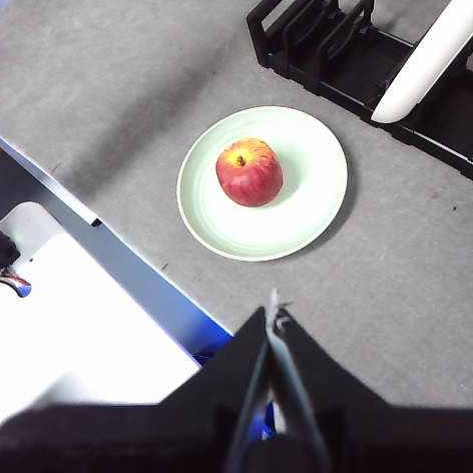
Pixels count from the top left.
Operator: Which would need a smaller patch of clear table to be put down, the apple or the green plate at (270,231)? Format: JSON
Robot: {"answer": "the apple"}
Operator: Would a sleeve tailored to the apple be too loose on the green plate at (270,231)? Format: JSON
Robot: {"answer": "no"}
